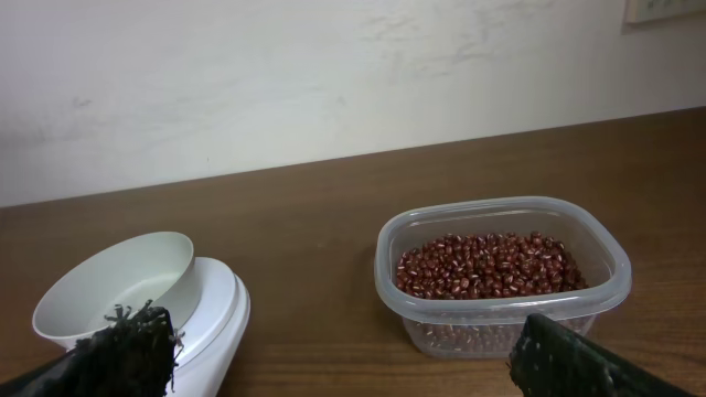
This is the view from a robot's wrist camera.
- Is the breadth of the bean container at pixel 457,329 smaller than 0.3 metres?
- Yes.
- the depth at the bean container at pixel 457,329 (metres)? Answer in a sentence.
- The depth at the bean container at pixel 457,329 is 0.237 metres.
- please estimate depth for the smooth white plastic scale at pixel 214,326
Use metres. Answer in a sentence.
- The depth at the smooth white plastic scale at pixel 214,326 is 0.287 metres.
